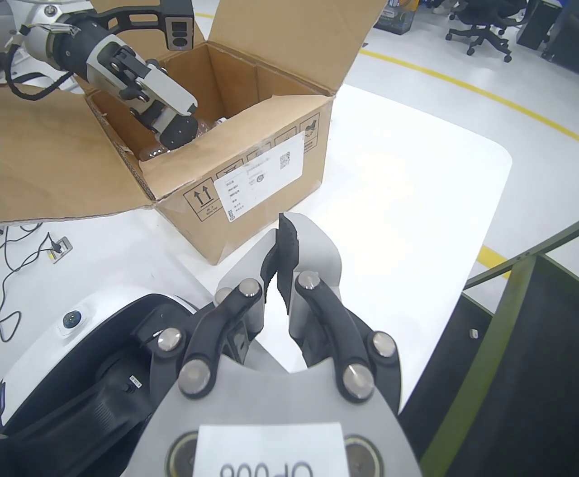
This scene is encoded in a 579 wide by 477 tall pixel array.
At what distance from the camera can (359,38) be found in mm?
218

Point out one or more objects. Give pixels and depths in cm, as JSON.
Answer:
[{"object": "box", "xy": [271, 134], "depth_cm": 23.2}]

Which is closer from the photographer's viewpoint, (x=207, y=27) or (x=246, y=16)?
(x=246, y=16)

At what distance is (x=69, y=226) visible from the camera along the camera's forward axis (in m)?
1.124

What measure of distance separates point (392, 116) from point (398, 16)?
2.719m

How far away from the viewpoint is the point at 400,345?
0.262m

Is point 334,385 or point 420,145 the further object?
point 420,145

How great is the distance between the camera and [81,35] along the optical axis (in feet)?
0.591

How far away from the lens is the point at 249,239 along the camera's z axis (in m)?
0.353

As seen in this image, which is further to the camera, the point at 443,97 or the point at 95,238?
the point at 443,97

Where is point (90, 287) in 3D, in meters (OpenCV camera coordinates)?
(-0.843, 0.236, 0.956)

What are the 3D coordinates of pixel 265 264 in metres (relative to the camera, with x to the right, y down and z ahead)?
(-0.006, 0.014, 0.102)

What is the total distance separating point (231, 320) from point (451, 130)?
596mm

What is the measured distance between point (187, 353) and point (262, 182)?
0.235m

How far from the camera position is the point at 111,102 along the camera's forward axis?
317mm

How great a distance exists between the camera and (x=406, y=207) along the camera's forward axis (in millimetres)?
358

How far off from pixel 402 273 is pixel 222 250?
265mm

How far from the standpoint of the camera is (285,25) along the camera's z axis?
0.264 meters
